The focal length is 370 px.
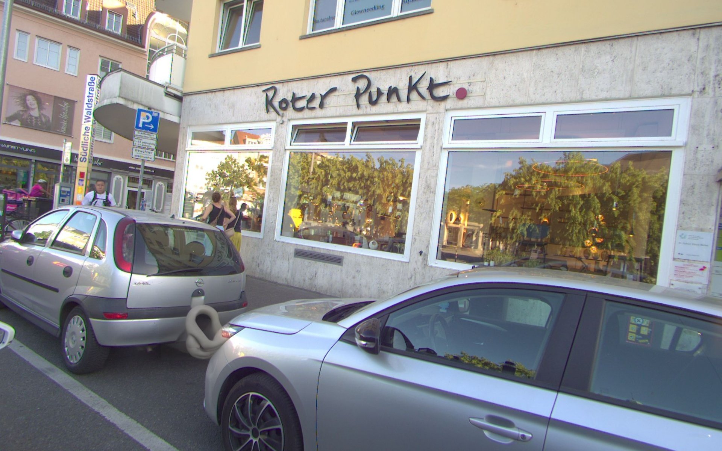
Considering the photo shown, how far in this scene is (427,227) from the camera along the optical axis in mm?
6461

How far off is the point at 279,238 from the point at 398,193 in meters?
5.97

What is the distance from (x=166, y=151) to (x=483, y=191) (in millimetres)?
13133

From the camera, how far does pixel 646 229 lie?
7.60 metres

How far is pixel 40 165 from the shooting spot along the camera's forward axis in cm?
2367

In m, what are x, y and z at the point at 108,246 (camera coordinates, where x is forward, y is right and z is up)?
(3.23, -2.21, -0.09)

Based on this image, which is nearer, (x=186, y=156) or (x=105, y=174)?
(x=186, y=156)

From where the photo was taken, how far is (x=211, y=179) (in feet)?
35.7

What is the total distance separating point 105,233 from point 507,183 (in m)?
13.8

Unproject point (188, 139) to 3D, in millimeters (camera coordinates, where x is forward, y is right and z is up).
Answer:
(10071, -4717, 2506)

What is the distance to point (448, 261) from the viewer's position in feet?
21.2

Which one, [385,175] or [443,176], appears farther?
[385,175]

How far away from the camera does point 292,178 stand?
8.44 meters

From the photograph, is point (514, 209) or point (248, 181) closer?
point (248, 181)

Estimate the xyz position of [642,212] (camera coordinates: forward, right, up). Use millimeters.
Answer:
(8418, 6358, 507)

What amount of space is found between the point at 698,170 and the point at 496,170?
6.61 metres

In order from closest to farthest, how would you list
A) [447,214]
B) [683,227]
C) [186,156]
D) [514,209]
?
[683,227], [447,214], [186,156], [514,209]

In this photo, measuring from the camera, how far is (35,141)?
2147 cm

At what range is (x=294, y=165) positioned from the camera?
8461mm

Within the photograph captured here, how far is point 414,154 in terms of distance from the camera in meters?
7.02

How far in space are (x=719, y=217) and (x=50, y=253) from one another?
754 cm

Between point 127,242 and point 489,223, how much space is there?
32.3 ft

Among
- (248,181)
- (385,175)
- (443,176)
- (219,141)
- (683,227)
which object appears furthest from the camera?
(248,181)
